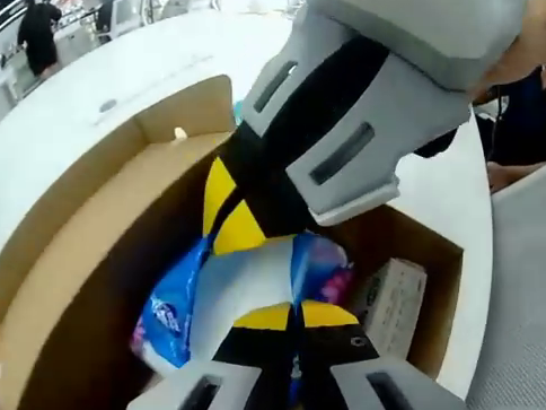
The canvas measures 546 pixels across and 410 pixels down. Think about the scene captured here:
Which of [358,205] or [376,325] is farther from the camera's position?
[376,325]

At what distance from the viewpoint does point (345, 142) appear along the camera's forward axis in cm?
7.2

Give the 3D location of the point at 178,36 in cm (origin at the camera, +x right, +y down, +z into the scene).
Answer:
(-29.1, -48.2, 53.0)

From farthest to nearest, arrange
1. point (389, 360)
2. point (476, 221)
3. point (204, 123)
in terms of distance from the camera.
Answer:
point (476, 221), point (204, 123), point (389, 360)

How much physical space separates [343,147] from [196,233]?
10.7cm

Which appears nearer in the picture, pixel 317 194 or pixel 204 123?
pixel 317 194

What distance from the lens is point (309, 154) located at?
80 millimetres

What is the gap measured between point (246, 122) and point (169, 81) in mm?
352

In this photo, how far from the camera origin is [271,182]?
0.093m

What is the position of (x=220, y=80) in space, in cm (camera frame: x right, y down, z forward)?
(-3.5, -7.9, 13.6)

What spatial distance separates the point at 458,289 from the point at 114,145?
0.989ft

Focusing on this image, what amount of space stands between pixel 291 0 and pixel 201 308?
10.415 ft

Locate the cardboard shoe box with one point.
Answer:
(73, 243)

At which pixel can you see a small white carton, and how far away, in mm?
(389, 305), 106 mm

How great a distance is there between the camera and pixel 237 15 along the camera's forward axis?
70.7 cm

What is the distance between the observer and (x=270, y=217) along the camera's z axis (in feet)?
0.308

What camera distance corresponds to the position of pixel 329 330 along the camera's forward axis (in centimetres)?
7.7

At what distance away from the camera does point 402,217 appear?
0.109m

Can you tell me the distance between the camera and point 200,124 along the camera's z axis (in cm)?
16.5
